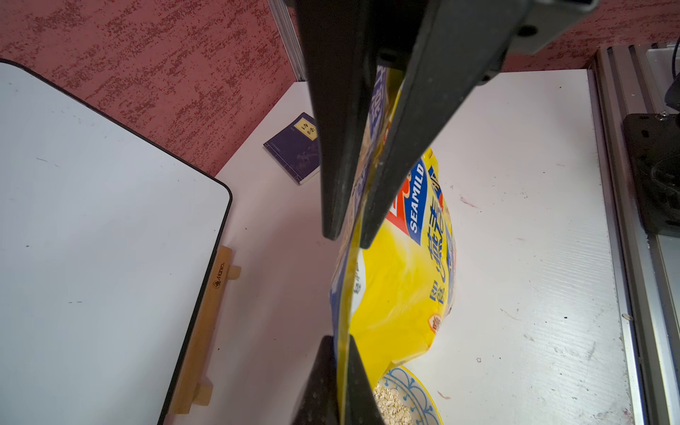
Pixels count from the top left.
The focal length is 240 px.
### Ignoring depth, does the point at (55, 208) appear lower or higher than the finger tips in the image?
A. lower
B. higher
B. higher

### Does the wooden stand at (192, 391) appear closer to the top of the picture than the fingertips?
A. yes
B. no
B. no

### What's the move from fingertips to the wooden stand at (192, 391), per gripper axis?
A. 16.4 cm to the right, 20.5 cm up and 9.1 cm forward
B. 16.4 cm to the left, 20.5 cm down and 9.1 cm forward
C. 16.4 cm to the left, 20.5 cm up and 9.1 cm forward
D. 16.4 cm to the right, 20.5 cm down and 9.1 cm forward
B. 16.4 cm to the left, 20.5 cm down and 9.1 cm forward

